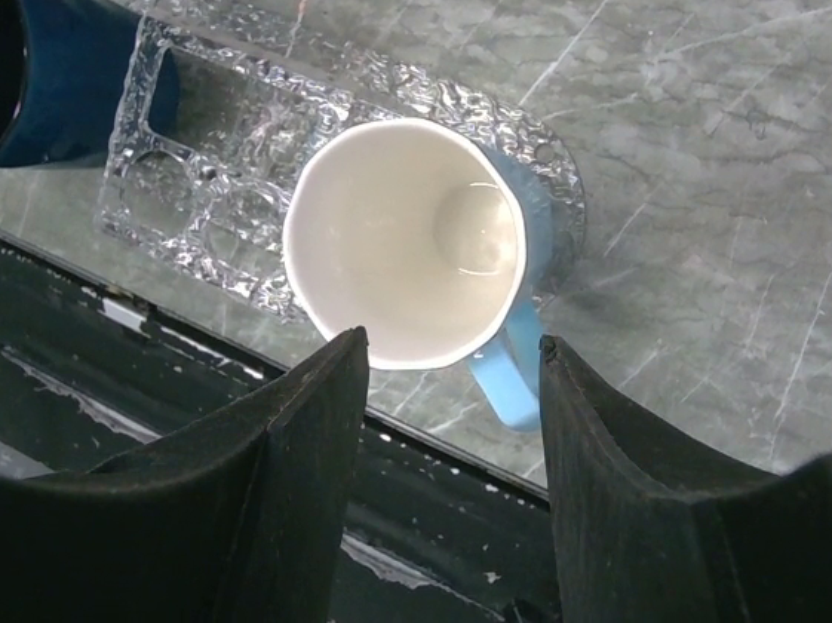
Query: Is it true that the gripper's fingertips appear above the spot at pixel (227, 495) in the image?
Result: Yes.
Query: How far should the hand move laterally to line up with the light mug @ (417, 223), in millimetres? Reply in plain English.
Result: For the fingers to line up with the light mug @ (417, 223), the hand should shift 20 millimetres left.
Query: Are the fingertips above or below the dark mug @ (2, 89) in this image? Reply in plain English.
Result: In the image, the fingertips are below the dark mug @ (2, 89).
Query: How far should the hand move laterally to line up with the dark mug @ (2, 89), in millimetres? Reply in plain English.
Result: For the fingers to line up with the dark mug @ (2, 89), the hand should shift 223 millimetres left.
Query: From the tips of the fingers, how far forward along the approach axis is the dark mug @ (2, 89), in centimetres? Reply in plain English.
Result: For the fingertips to be even with the dark mug @ (2, 89), the arm must advance 18.0 centimetres.
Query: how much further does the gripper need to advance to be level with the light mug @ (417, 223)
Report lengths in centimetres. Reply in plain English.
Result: Along the gripper's pointing direction, the light mug @ (417, 223) lies ahead of the fingertips by 12.0 centimetres.
